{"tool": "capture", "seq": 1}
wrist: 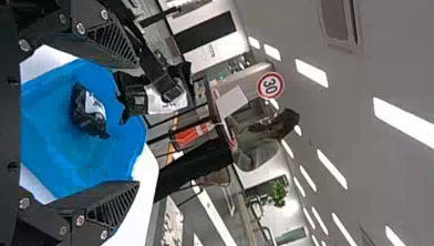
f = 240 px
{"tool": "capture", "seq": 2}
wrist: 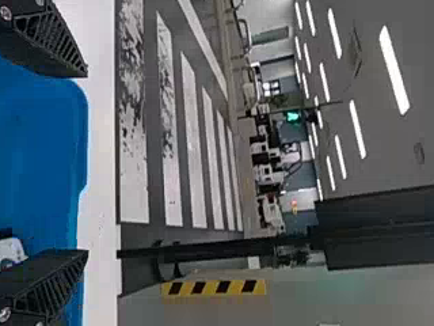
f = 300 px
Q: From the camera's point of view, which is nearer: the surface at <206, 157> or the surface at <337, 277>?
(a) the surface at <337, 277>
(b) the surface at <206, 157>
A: a
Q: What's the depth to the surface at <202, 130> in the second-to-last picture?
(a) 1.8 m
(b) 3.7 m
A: b
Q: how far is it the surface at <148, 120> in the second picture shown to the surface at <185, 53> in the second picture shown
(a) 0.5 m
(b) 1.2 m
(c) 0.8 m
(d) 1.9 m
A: d
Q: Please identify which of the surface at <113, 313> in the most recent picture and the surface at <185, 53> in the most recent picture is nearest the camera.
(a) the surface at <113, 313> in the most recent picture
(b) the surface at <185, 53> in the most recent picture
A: a
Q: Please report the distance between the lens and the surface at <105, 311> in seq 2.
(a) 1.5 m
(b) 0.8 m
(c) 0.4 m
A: c
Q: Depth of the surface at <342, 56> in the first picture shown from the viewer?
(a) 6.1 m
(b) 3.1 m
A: b
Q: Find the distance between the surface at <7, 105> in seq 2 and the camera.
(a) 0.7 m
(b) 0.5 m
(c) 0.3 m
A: c
